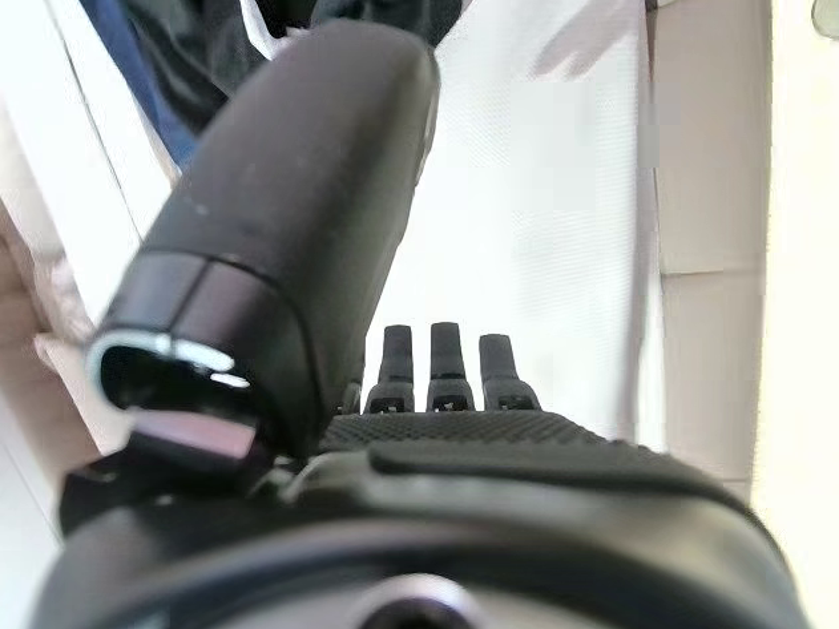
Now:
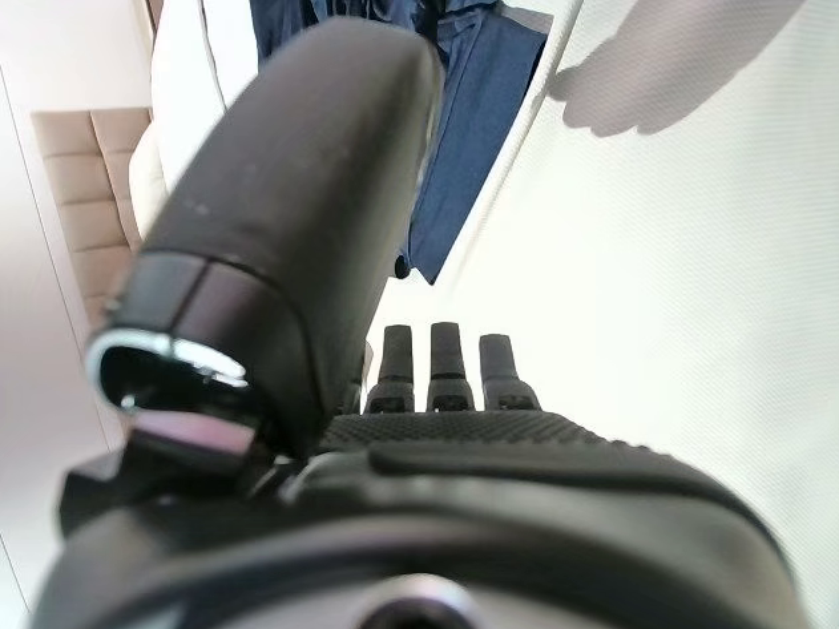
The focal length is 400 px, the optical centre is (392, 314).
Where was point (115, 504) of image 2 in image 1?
on the gripper
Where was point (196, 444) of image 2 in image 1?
on the gripper
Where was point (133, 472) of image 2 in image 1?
on the gripper
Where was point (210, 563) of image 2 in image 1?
on the gripper
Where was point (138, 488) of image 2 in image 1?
on the gripper
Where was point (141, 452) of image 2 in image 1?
on the gripper
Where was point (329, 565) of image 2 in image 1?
on the gripper
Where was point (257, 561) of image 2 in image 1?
on the gripper
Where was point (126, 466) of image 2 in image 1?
on the gripper
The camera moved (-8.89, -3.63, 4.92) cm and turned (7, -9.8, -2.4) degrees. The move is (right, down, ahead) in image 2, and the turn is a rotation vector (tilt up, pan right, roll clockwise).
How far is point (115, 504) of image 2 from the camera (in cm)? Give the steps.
In image 1: it moves with the camera, so can't triangulate
Depth ≈ 5.6 cm
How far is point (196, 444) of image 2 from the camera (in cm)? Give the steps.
In image 1: it moves with the camera, so can't triangulate
Depth ≈ 5.5 cm
